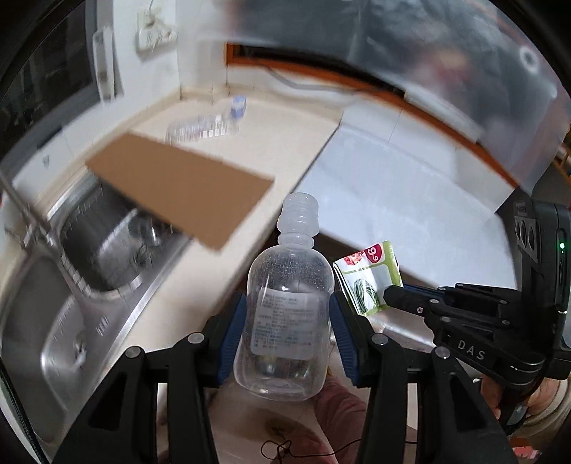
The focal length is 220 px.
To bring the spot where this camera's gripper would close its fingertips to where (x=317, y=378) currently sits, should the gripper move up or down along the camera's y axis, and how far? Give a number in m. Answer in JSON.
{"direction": "down", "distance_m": 0.041}

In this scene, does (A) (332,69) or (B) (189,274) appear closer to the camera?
(B) (189,274)

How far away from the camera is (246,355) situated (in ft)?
0.346

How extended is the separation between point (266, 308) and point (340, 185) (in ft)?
1.112

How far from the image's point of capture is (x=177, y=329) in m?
0.227

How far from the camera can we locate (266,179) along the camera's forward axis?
0.368 m

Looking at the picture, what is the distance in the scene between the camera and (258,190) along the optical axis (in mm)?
352

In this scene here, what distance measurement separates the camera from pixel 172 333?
223mm

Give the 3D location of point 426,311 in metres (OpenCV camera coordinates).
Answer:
(0.093, 0.046, 0.117)

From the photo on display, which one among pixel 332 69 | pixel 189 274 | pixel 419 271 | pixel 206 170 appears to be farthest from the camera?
pixel 332 69

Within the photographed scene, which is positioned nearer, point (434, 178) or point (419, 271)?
point (419, 271)

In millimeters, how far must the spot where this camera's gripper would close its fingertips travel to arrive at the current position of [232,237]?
194

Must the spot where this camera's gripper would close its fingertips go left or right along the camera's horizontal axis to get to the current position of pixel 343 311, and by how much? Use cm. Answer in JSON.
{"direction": "right", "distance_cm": 2.8}

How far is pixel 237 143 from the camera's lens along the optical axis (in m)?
0.435

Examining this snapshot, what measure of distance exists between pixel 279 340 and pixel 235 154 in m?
0.395

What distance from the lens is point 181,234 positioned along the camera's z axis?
0.296 metres

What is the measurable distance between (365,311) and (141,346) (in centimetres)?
25.6

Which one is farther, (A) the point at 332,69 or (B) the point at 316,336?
(A) the point at 332,69

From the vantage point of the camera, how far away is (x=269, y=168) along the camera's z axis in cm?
39.6

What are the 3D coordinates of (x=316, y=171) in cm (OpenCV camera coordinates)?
(6.1, -13.7, 40.9)

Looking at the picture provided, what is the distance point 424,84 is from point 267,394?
58.6 centimetres

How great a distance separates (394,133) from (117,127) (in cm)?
78.0

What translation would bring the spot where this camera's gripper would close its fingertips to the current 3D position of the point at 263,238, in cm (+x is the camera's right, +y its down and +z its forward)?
(-3.2, -4.0, 20.2)

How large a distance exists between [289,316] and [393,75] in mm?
525

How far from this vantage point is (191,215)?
1.019ft

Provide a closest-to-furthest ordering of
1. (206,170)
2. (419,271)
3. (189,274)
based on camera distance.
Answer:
(189,274) → (419,271) → (206,170)

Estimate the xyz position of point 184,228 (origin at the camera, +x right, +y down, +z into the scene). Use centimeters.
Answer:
(-14.6, -2.0, 29.7)
